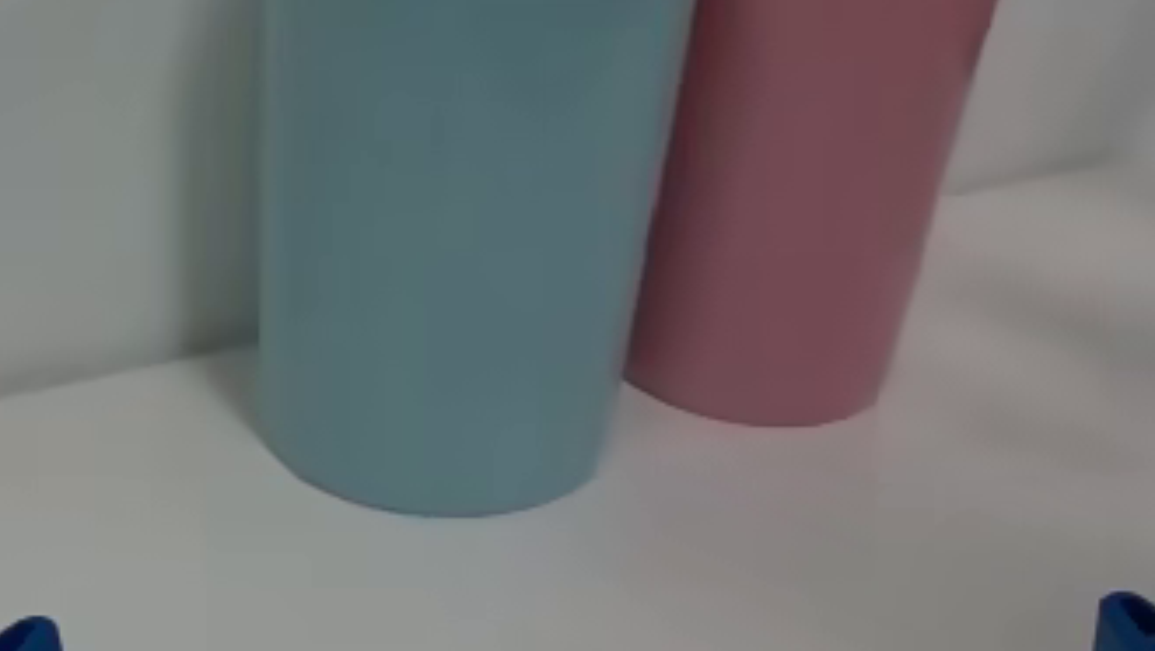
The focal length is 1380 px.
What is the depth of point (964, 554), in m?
0.527
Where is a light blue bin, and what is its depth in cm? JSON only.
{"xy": [467, 124], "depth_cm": 44.5}
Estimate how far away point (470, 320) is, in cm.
47.6
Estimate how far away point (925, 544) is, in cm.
52.9
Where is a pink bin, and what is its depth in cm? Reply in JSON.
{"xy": [827, 68], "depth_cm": 53.3}
